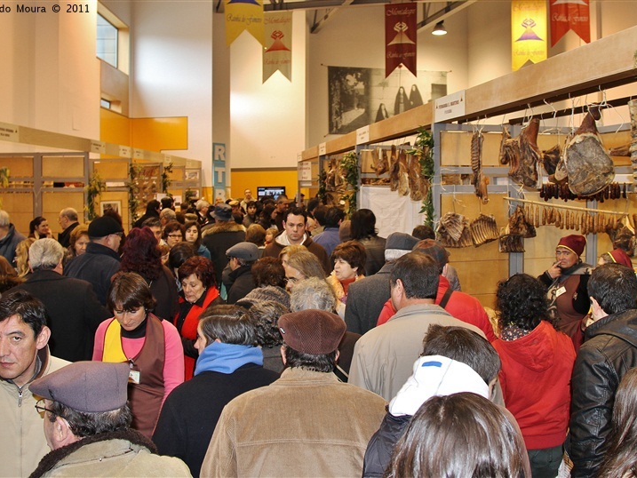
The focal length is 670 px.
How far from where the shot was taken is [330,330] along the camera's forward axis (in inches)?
89.0

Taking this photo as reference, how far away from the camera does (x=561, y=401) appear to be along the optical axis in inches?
131

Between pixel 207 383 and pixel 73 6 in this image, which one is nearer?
pixel 207 383

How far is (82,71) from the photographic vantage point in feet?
54.4

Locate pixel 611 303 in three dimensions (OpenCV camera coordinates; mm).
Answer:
(1243, 273, 2834)

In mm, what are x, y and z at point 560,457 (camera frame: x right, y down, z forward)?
(1228, 1108, 3398)

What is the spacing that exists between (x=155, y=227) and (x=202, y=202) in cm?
524

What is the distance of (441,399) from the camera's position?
4.29 feet

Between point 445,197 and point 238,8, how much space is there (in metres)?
6.42

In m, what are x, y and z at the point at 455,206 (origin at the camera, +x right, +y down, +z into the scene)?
(1.35, -0.32, 6.63)

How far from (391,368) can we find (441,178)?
395 centimetres

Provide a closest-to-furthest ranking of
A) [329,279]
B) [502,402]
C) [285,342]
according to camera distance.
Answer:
[285,342] < [502,402] < [329,279]

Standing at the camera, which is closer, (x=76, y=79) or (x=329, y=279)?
(x=329, y=279)

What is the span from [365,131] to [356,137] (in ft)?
1.77

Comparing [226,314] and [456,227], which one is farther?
[456,227]

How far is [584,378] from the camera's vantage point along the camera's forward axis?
269 cm

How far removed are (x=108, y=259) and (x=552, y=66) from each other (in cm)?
338

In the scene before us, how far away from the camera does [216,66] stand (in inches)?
894

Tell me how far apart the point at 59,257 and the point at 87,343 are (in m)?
0.57

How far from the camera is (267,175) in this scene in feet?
78.2

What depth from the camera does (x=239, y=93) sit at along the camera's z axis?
23673 millimetres

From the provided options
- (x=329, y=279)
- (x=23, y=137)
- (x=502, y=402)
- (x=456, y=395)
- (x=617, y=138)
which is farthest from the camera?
(x=23, y=137)

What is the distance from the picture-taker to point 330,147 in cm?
1164
